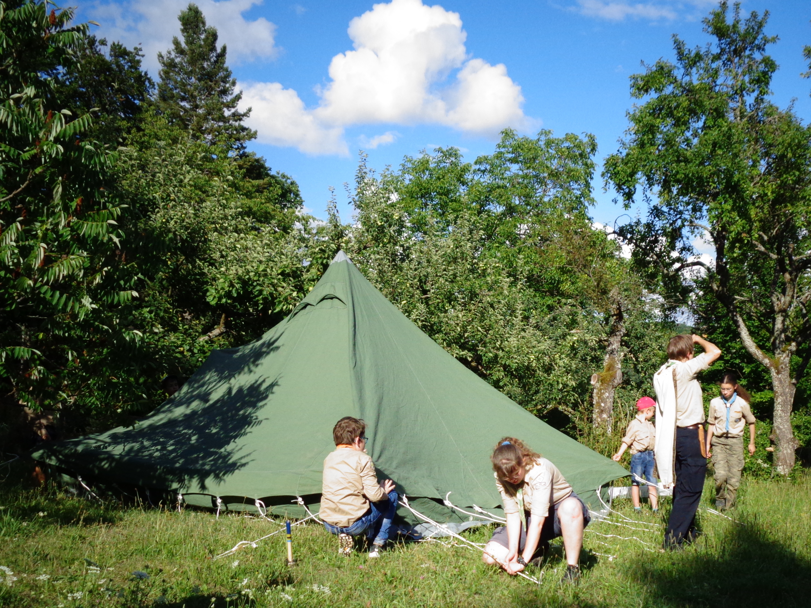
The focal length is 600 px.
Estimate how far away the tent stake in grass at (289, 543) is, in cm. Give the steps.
Edges: (288, 520), (290, 566)
True size ≈ 28.5 cm
Size in the image = √((290 − 288)² + (566 − 520)²) = 46 px
Depth = focal length × true size / size in the image = 600 × 28.5 / 46 = 371.7 cm
